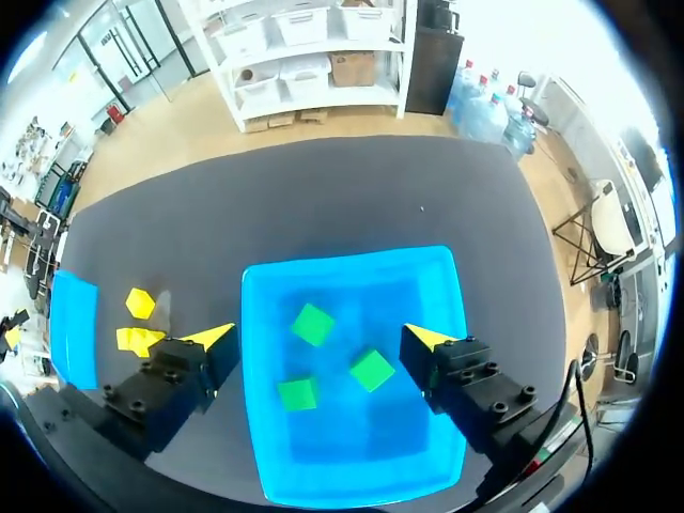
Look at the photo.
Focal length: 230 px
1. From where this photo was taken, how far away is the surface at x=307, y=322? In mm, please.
About 198 mm from the camera.
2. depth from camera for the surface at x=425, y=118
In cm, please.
123.9 cm or so.
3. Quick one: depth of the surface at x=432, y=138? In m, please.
About 0.293 m.
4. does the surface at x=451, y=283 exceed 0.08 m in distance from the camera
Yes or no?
Yes.
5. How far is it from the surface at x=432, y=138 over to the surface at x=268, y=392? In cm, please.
I'd say 38.9 cm.
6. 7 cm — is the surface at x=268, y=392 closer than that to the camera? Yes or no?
No.
